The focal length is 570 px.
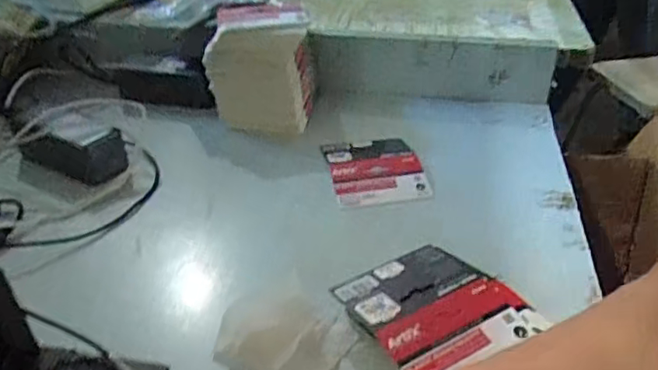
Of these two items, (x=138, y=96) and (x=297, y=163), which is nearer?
(x=297, y=163)

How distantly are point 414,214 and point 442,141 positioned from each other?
0.459 ft

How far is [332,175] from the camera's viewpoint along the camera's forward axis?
0.609 metres

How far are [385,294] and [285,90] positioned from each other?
35.3 cm

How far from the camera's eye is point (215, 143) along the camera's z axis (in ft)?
2.249

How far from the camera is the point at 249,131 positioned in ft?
2.417

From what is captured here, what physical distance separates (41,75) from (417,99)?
50.5 cm

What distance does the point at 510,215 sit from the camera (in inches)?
22.24

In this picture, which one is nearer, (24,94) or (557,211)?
(557,211)

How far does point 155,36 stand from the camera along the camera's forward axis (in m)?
0.786

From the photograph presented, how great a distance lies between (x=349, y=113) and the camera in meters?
0.733

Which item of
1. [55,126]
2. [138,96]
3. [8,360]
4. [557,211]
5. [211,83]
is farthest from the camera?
[138,96]

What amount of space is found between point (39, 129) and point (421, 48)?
1.584 feet

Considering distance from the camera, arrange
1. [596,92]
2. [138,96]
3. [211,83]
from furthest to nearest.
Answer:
[596,92]
[138,96]
[211,83]

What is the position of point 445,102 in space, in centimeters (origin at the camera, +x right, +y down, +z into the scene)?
(15.8, -11.2, 76.5)

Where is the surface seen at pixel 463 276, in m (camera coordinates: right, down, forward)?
(0.102, 0.070, 0.427)

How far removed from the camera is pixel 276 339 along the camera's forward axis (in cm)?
41.2

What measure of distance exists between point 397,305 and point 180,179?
32.5 cm

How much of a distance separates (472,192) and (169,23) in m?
0.506

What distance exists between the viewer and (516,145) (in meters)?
0.673

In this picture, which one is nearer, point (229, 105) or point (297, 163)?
point (297, 163)

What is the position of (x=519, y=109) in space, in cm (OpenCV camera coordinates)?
(25.0, -10.0, 73.7)

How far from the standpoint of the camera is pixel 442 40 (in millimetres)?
778
